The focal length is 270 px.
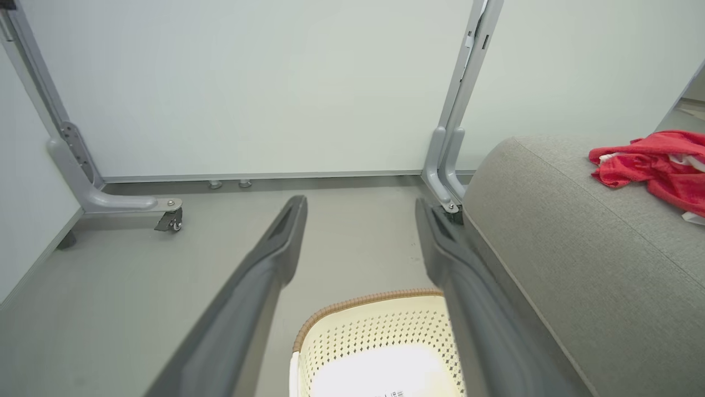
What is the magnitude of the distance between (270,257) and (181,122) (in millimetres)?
772

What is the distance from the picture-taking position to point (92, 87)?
60.8 cm

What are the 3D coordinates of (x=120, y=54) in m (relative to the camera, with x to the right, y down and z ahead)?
(-0.515, -0.321, 0.585)

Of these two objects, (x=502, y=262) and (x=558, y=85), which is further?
(x=558, y=85)

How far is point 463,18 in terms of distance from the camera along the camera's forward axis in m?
0.683

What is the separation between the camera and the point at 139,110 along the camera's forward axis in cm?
65.9

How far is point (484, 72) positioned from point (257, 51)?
0.616 m

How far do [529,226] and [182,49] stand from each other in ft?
2.725

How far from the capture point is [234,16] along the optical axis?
23.31 inches

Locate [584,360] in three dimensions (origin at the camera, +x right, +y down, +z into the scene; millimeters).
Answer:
(369, 258, 394)

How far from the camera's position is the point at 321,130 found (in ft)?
2.579

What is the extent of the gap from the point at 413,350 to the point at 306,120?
625mm

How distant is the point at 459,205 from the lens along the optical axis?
2.665ft

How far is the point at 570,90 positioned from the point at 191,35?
1.097 meters

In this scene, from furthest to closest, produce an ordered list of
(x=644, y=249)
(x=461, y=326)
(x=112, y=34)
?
(x=112, y=34)
(x=644, y=249)
(x=461, y=326)

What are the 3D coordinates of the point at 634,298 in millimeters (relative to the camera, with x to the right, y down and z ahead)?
(388, 138, 340)

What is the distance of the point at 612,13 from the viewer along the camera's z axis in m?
0.730

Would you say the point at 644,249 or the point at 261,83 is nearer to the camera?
the point at 644,249

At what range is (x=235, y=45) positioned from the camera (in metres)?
0.623

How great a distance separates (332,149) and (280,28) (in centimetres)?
33.3

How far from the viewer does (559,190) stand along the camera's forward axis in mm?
472

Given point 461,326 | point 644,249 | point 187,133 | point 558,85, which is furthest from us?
point 558,85

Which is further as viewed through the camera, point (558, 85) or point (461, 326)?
point (558, 85)
